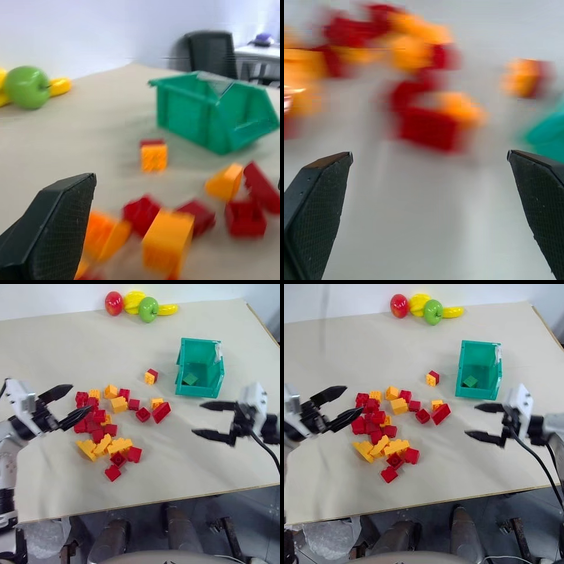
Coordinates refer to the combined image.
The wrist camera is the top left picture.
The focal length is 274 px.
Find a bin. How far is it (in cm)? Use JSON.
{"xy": [214, 120], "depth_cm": 38.1}
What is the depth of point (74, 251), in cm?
7.8
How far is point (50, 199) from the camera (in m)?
0.072
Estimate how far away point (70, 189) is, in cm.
7.9
